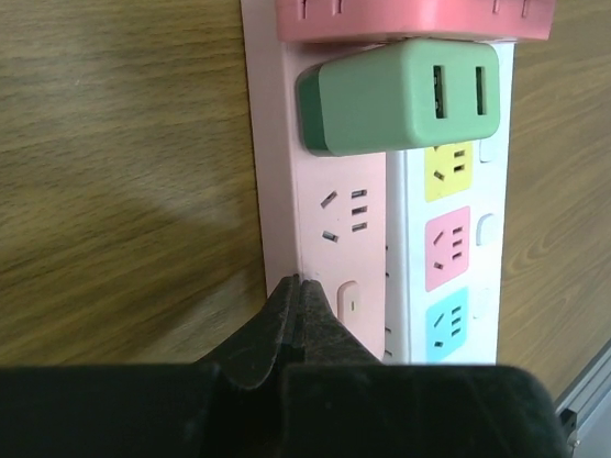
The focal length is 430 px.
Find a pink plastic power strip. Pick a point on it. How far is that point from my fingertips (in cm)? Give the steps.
Where the fingertips would meet: pixel (301, 287), depth: about 14.9 cm
Pink plastic power strip: pixel (321, 203), depth: about 15.0 cm
Ahead = object depth - fingertip depth = 15.0 - 14.9 = 0.1 cm
Right of the fingertips: about 0.7 cm
Down from the fingertips: about -2.9 cm
Total distance = sqrt(ahead^2 + right^2 + down^2) = sqrt(0.1^2 + 0.7^2 + (-2.9)^2) = 3.0 cm
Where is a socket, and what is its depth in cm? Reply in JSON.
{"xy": [445, 316], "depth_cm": 20.6}
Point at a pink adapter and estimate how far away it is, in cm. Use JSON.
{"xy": [323, 6], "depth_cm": 9.9}
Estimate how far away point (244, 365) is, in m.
0.08
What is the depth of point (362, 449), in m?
0.03
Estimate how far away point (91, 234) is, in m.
0.13
